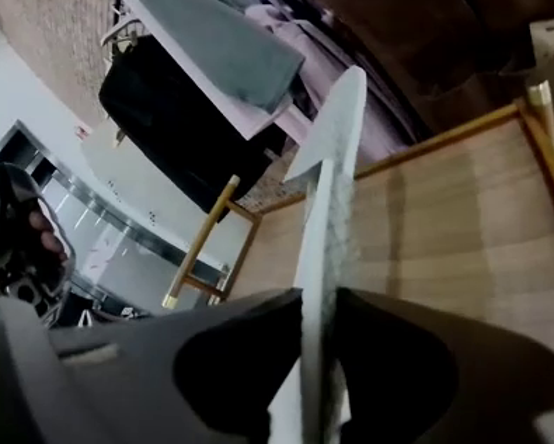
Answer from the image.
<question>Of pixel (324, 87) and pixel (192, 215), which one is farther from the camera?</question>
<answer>pixel (192, 215)</answer>
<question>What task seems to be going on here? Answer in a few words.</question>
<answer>handling or hanging up clothes</answer>
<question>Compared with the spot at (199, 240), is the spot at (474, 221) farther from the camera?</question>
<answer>No.</answer>
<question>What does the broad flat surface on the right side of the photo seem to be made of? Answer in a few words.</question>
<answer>wood, or something wood-look</answer>
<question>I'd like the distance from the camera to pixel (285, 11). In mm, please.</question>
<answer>311</answer>
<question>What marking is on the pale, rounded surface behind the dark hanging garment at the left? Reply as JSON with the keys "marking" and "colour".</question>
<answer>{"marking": "small scattered spots", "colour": "dark"}</answer>
